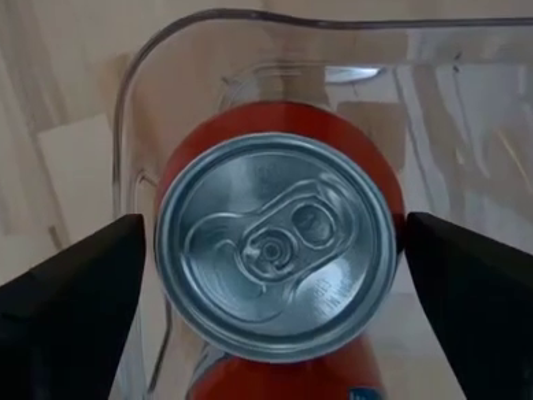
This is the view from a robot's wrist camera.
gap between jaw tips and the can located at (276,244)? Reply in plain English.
Something like 1.1 cm.

